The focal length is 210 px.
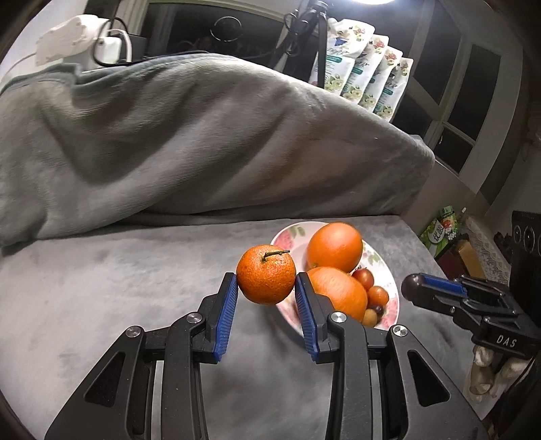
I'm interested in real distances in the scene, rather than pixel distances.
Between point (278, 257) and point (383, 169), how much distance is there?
1.030 feet

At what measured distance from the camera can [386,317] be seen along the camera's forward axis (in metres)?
0.196

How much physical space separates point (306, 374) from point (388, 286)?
0.513ft

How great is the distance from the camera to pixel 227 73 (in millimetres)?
161

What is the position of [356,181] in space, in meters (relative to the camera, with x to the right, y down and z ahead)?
(0.151, -0.074, 0.323)

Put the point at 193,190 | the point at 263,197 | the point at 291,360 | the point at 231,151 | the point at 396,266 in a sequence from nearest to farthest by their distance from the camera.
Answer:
the point at 291,360
the point at 231,151
the point at 193,190
the point at 263,197
the point at 396,266

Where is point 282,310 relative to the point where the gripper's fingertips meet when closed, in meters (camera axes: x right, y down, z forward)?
(0.014, 0.040, 0.039)

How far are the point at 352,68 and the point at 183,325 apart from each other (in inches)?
19.83

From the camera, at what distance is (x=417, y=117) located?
1201mm

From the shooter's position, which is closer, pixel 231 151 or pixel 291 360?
pixel 291 360

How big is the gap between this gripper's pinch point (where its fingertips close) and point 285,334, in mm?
91

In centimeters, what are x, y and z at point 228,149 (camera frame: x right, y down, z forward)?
(-4.0, -7.8, 20.1)

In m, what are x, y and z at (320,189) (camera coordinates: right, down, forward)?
(0.081, -0.053, 0.303)

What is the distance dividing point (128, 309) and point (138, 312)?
1.1 centimetres

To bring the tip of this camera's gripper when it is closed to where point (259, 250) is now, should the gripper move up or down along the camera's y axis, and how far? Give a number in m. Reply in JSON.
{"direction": "up", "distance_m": 0.020}

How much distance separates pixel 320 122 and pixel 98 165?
0.255 meters

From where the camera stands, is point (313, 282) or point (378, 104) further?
point (378, 104)

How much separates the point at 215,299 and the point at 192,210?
0.597ft

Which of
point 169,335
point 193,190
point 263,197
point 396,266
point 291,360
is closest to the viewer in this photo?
point 169,335

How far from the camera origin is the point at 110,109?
0.119m

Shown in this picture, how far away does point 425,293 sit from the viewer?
12.1cm

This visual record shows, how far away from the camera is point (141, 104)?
0.140 metres

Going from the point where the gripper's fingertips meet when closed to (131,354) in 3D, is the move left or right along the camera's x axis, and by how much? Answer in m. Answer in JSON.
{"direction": "left", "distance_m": 0.048}

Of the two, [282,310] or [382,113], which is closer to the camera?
[282,310]

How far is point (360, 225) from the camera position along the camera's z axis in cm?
36.6

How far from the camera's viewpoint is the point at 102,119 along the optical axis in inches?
4.73

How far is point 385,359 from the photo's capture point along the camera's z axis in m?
0.060
